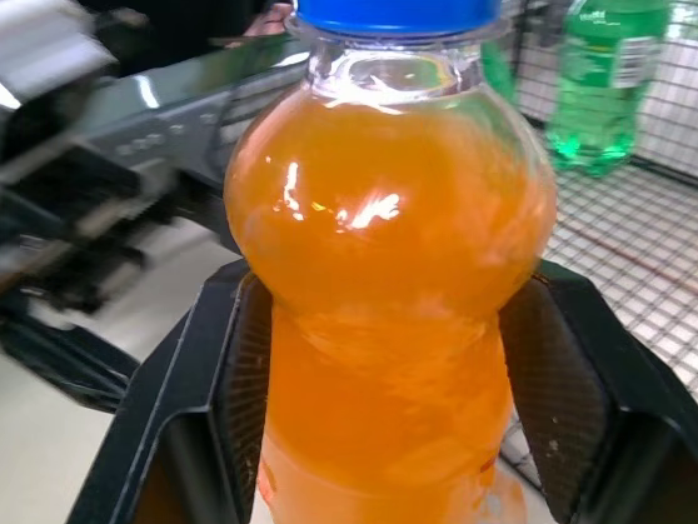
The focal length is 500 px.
Estimate how far the blue-capped orange soda bottle at (384, 292) lies from the surface at (581, 175) in the physical scene. (Unit: cm)
38.0 cm
Give me the range from the camera to the blue-capped orange soda bottle at (384, 292). (Unit: cm)
7.2 cm
For this image, determine the depth of the surface at (375, 348). (Unit: cm)
7.9 cm
Which has the larger distance to the camera, the surface at (200, 389) or the surface at (588, 200)?
The surface at (588, 200)
